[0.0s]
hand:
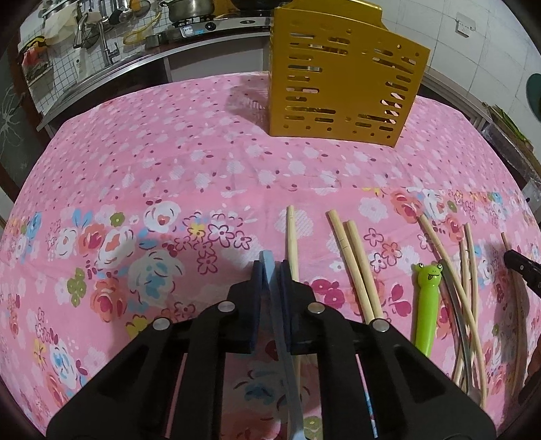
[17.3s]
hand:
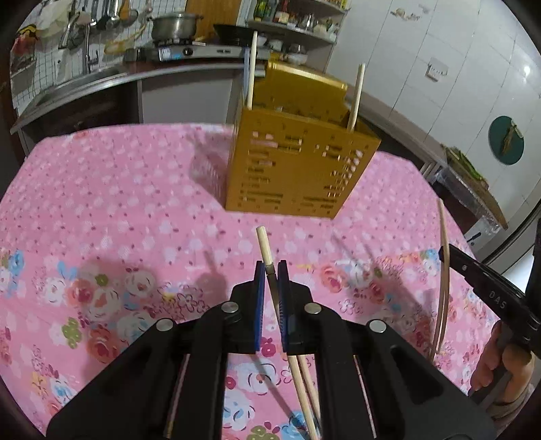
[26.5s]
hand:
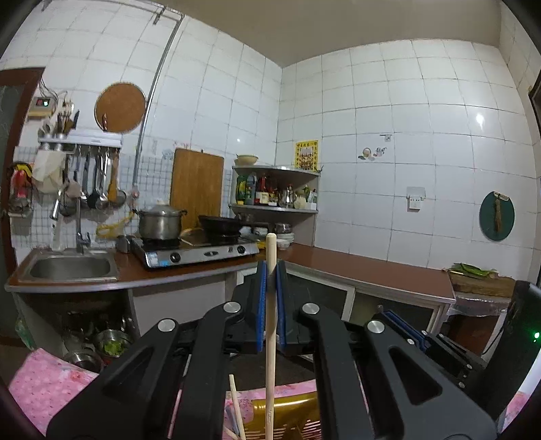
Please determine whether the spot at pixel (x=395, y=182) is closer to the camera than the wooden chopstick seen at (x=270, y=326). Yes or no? no
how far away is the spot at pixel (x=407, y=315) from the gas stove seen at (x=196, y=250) about 1126 mm
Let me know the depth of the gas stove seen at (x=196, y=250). about 999 mm
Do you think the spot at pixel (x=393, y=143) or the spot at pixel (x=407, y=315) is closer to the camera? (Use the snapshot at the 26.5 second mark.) the spot at pixel (x=407, y=315)
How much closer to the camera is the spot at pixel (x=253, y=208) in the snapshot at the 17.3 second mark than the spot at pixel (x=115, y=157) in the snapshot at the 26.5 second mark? 715 mm
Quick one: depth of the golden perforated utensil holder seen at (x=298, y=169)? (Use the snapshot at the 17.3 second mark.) about 214 mm
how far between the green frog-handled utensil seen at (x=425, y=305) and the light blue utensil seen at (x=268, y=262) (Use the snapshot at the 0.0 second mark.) about 111 mm
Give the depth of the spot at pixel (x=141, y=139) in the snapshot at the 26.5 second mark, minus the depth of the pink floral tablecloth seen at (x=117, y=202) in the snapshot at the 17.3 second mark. 894 mm
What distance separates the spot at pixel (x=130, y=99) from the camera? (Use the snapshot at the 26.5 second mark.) about 965 mm
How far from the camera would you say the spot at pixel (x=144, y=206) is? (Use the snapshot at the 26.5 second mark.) about 1203 mm
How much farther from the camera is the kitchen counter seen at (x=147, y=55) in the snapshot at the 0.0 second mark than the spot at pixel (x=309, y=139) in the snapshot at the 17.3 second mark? 367 mm
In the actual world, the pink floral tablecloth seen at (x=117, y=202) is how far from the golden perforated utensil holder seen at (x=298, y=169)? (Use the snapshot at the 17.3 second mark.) about 218 mm
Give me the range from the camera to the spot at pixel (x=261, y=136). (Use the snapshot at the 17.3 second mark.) about 179 mm
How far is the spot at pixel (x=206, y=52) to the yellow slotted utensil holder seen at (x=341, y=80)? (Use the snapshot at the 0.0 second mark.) about 944 mm
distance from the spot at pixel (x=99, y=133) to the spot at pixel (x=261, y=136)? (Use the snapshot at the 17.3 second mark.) about 348 mm
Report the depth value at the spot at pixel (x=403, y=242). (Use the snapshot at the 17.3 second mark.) about 297 mm
